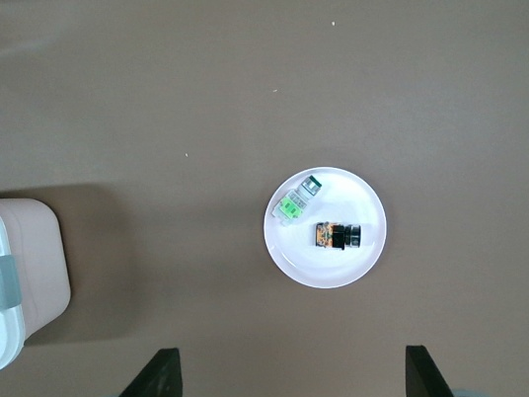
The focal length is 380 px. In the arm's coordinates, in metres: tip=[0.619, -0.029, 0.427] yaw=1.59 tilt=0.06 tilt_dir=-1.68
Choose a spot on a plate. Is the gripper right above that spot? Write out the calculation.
Plate: pixel (345, 200)
Where the gripper would land: (325, 224)
Gap right in the image: about 0.032 m
Gap up in the image: about 0.033 m
Image right, in the arm's axes = (cos(yaw), sin(yaw)) = (cos(1.59), sin(1.59)) = (-0.019, 1.000)
Image up, in the arm's axes = (-sin(yaw), cos(yaw)) = (-1.000, -0.019)
Move = gap right * image right + gap up * image up = 0.032 * (-0.019, 1.000) + 0.033 * (-1.000, -0.019) = (-0.034, 0.031) m
Goal = tip + move = (0.619, -0.029) + (-0.034, 0.031) = (0.585, 0.002) m
Distance to move = sqrt((-0.034)^2 + 0.031^2) = 0.046 m
Lined up (within 0.02 m)? 0.046 >= 0.02, so no
